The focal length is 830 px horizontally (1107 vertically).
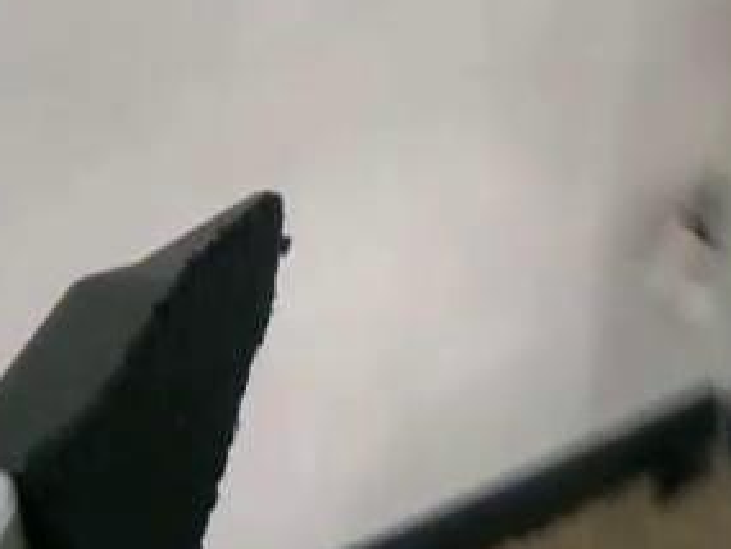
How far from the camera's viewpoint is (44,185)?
29.4cm

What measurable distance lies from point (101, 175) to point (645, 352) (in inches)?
11.90

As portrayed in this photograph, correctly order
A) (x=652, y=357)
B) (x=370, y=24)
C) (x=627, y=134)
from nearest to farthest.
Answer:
(x=370, y=24) < (x=627, y=134) < (x=652, y=357)

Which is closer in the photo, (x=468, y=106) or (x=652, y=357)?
(x=468, y=106)

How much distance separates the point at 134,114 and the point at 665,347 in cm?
31.4

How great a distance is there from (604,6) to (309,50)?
118mm

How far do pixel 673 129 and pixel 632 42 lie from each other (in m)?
0.053

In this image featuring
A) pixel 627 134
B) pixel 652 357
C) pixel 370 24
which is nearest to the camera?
pixel 370 24

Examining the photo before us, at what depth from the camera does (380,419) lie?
0.413m

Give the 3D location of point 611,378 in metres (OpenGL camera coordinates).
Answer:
(0.140, -0.045, -0.462)

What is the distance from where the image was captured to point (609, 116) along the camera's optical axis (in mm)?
352

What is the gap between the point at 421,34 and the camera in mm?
303

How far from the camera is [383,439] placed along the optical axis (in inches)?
16.68

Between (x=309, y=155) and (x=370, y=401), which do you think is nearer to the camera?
(x=309, y=155)

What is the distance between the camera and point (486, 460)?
461mm

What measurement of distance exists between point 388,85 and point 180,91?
7.2 cm

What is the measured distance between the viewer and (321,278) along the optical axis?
0.352m

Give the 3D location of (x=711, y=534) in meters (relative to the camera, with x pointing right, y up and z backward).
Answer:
(0.243, -0.138, -0.561)

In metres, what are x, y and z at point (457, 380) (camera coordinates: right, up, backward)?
(0.047, -0.040, -0.416)

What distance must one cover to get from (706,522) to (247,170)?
41.3 centimetres

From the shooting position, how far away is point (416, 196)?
344 mm

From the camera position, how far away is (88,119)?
0.935ft
